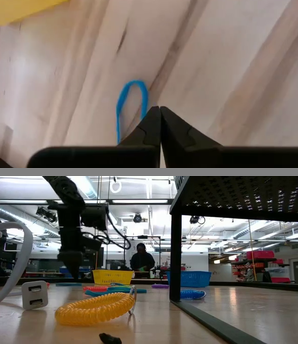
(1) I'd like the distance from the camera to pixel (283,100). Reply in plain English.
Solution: Close to 10.4 centimeters.
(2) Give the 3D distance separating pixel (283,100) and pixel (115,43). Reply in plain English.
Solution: Estimated: 12.3 centimeters.
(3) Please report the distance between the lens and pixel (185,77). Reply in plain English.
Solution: Somewhere near 12.0 centimeters.
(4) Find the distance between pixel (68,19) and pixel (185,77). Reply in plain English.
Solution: 11.1 centimeters or so.
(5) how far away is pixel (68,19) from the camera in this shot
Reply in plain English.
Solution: 14.0 centimeters from the camera.
